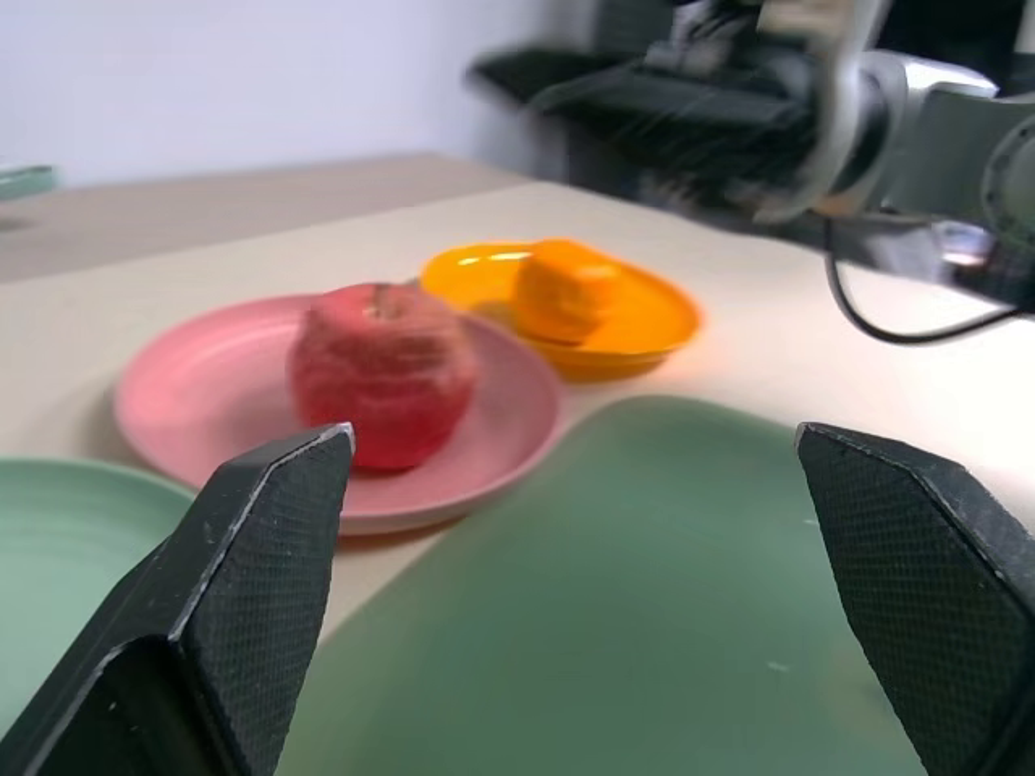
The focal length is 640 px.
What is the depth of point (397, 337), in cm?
24.4
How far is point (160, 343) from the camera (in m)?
0.298
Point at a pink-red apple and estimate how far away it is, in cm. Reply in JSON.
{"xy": [382, 359], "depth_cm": 24.0}
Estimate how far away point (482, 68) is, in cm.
23.4
